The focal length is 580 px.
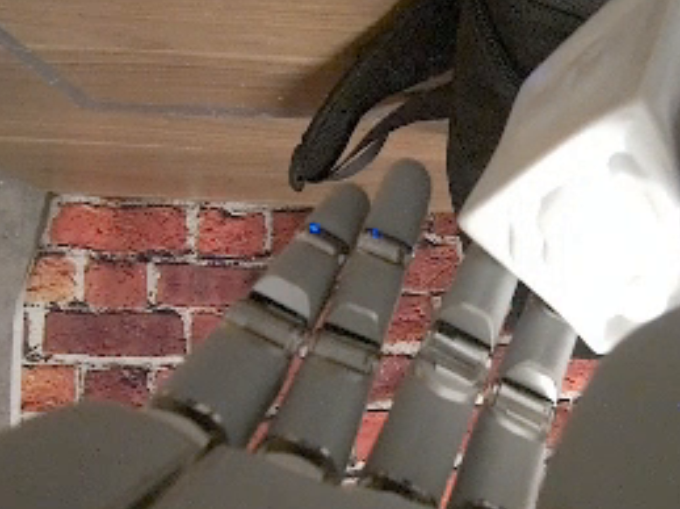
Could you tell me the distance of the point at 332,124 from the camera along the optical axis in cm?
47.9

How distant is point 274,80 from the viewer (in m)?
0.524

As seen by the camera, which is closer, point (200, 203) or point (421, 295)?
point (421, 295)

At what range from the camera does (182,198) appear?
87.4cm

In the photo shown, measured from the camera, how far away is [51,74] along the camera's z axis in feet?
1.891

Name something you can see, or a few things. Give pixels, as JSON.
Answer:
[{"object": "white block", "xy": [628, 148]}]

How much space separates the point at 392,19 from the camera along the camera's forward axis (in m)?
0.418

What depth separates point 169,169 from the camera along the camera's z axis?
765 mm

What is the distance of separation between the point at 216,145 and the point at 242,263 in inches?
8.94

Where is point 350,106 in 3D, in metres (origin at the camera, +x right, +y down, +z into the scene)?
(0.013, -0.102, 0.471)

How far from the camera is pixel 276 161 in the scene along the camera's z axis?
0.695 metres

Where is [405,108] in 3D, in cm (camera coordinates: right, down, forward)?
(5.3, -10.0, 45.8)

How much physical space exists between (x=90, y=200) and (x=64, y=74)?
35.7cm

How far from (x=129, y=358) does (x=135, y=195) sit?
20.4 centimetres

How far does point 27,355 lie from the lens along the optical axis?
0.870 metres

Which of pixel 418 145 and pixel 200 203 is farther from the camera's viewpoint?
pixel 200 203

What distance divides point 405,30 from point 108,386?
65.7 cm

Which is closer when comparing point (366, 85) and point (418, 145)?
point (366, 85)
